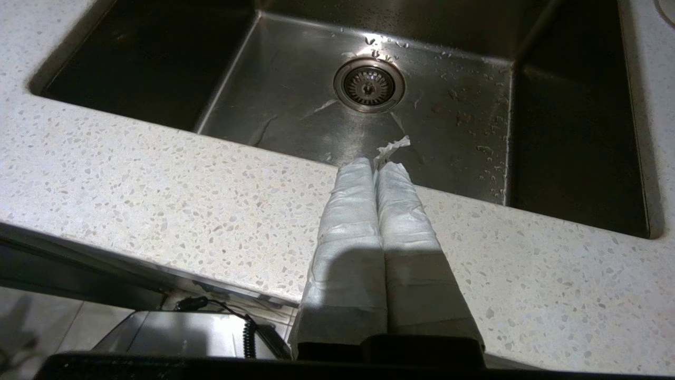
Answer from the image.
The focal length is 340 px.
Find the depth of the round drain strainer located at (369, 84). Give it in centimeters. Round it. Estimated at 57 centimeters.
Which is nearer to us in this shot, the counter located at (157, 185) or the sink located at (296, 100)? The counter is in front.
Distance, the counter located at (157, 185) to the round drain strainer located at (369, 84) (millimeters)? About 417 millimeters apart.
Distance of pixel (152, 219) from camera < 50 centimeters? Yes.
